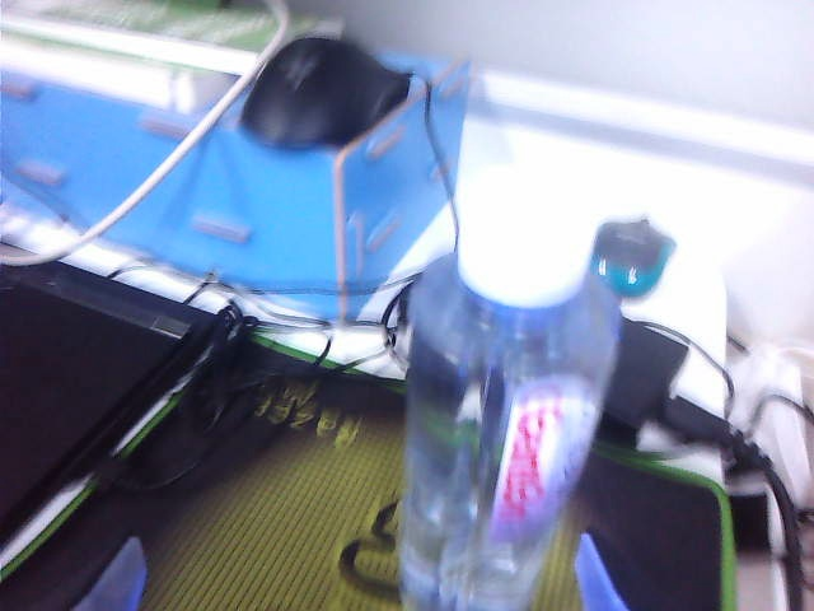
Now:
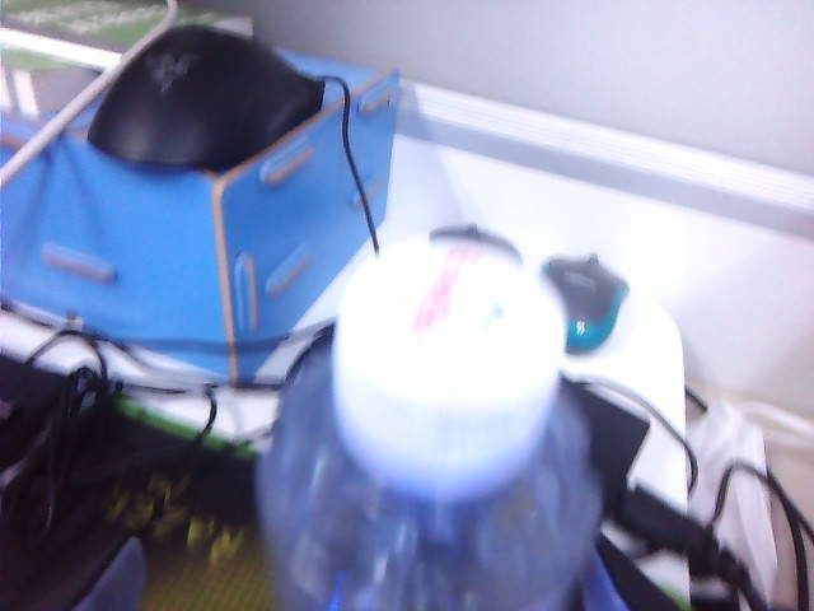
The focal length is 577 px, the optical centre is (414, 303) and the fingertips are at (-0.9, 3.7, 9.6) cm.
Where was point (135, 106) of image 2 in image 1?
[274, 100]
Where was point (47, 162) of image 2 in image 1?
[202, 147]
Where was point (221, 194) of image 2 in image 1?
[341, 165]
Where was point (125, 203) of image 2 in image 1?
[261, 177]
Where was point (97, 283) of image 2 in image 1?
[234, 243]
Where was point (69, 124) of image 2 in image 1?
[221, 116]
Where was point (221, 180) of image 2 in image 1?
[341, 154]
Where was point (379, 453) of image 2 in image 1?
[488, 290]
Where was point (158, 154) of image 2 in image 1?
[291, 137]
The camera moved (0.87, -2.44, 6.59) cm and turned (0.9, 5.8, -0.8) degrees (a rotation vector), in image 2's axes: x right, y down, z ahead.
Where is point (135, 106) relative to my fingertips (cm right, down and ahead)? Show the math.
In image 1: (274, 100)
Lens distortion: small
Without the rotation = (274, 100) rotated by (-0.9, -5.8, 0.8) degrees = (214, 102)
Disparity in x = 214 - 135 = 79 px
Pixels from centre = 214 - 414 = -200 px
Depth = (focal length × move right - pixels from centre × move ahead) / disparity = (577 × 0.87 - (-200) × 6.59) / 79 = (501.99 - (-1318)) / 79 = 1819.99 / 79 = 23.0 cm
Right of the camera = (x - centre x) × depth / focal length = (135 - 414) × 23.0 / 577 = -11.1 cm
Down from the camera = (y - centre y) × depth / focal length = (106 - 303) × 23.0 / 577 = -7.9 cm
Offset = (right, down, depth) - fingertips = (-11.1, -7.9, 23.0) - (-0.9, 3.7, 9.6) = (-10.2, -11.6, 13.4) cm
If I closed now, would that point be between the fingertips? no
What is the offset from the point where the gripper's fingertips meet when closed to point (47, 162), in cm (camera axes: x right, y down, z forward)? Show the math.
In image 1: (202, 147)
Lens distortion: small
Without the rotation = (202, 147) rotated by (-0.9, -5.8, 0.8) degrees = (136, 147)
Disparity in x = 136 - 47 = 89 px
Pixels from centre = 136 - 414 = -278 px
Depth = (focal length × move right - pixels from centre × move ahead) / disparity = (577 × 0.87 - (-278) × 6.59) / 89 = (501.99 - (-1832.02)) / 89 = 2334.01 / 89 = 26.2 cm
Right of the camera ≈ -16.5 cm
Down from the camera ≈ -6.4 cm
Offset = (right, down, depth) - fingertips = (-16.5, -6.4, 26.2) - (-0.9, 3.7, 9.6) = (-15.6, -10.1, 16.6) cm
If I closed now, would that point be between the fingertips? no
